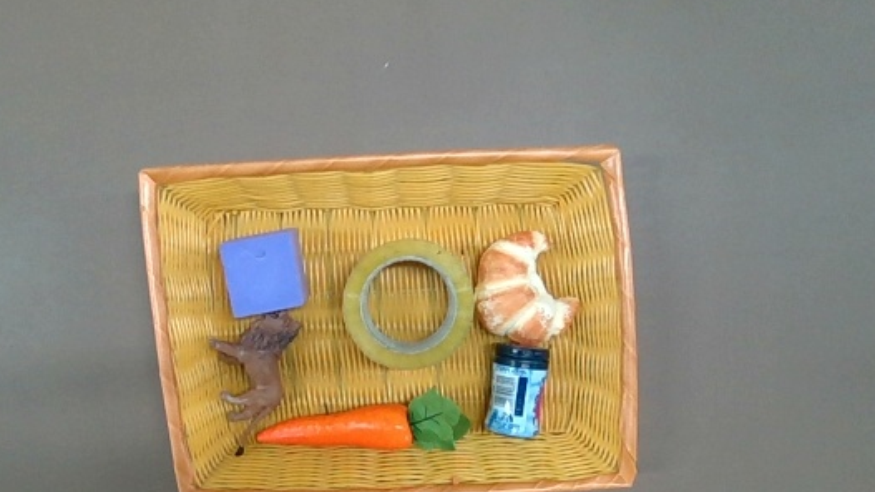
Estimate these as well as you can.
Input: If the arm's fingers were set just wide enough for the tape, would they be too narrow for the yellow tray at pixel (459,200)?
Output: yes
Input: Which would be easier to squeeze onto a nearly full shelf, the yellow tray at pixel (459,200) or the tape?
Output: the tape
